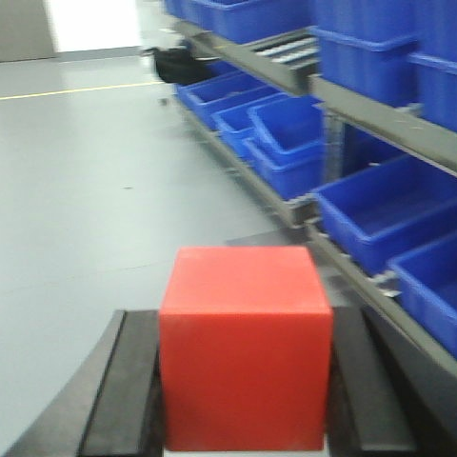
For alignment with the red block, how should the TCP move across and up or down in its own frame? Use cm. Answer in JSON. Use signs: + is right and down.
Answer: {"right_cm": 0.1, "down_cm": -2.0}
